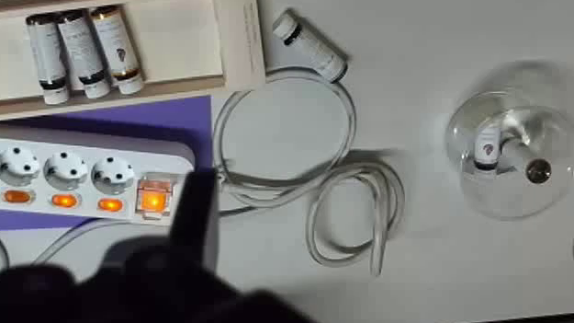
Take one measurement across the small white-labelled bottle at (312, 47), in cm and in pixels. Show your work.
Real span ~ 8.1 cm
Opposite edges: (278, 18), (343, 75)
Span in the image = sqrt((343 - 278)**2 + (75 - 18)**2) = 86 px
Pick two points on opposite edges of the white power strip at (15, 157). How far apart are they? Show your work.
Real span ~ 8.0 cm
Opposite edges: (10, 210), (18, 126)
Span in the image = sqrt((18 - 10)**2 + (210 - 126)**2) = 84 px
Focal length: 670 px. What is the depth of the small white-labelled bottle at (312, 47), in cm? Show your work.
Depth = focal length * real span / span in the image = 670 * 8.1 / 86 = 63.1 cm
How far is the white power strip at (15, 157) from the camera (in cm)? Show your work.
Depth = focal length * real span / span in the image = 670 * 8.0 / 84 = 63.8 cm
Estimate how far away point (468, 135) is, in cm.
67.4
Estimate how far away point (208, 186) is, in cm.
14.9
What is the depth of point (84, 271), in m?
0.695
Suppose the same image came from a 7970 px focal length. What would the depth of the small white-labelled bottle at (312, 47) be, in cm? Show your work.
Depth = focal length * real span / span in the image = 7970 * 8.1 / 86 = 750.7 cm
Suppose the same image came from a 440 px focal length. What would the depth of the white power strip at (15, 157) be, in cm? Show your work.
Depth = focal length * real span / span in the image = 440 * 8.0 / 84 = 41.9 cm
